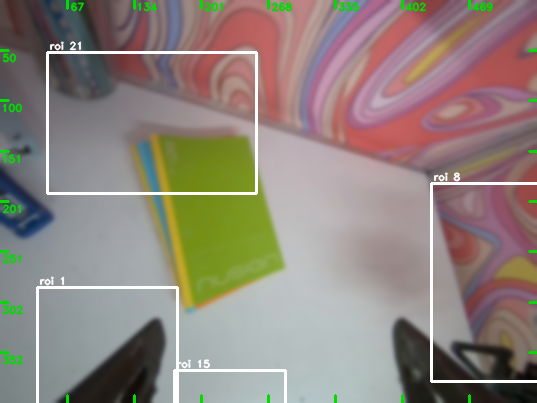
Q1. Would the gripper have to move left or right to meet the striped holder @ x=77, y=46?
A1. left

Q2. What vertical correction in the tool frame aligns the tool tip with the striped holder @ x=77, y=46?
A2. up by 11.7 cm

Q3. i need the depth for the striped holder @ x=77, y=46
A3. ~25.5 cm

